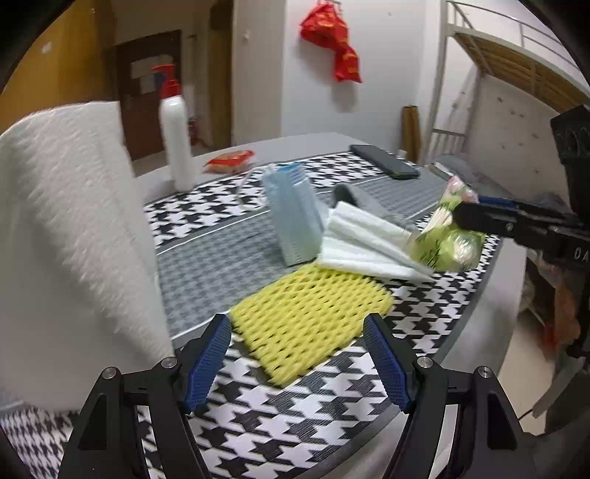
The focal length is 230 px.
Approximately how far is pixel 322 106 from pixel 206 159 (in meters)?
1.249

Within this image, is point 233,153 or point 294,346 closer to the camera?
point 294,346

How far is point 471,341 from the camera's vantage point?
0.146m

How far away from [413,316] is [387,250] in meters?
0.064

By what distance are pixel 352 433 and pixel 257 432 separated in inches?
2.28

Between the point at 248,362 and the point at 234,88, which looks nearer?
the point at 248,362

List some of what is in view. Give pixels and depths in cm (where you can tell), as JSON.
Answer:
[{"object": "folded tissues", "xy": [365, 243], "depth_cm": 19.4}, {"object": "foam net", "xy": [310, 313]}]

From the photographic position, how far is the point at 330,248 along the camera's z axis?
0.189 meters

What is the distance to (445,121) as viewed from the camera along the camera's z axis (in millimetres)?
1589

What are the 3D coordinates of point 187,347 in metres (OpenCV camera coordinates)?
(-0.047, 0.039, 0.083)

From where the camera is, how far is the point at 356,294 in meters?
0.171

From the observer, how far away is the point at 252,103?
1.405 meters

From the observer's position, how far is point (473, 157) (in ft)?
4.961

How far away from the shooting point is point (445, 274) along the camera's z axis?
0.670 feet

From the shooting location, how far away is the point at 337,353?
147mm

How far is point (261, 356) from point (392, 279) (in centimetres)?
13.5

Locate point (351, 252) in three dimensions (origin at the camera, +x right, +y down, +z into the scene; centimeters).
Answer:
(4.7, -0.3, 19.2)

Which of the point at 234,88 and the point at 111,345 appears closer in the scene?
the point at 111,345
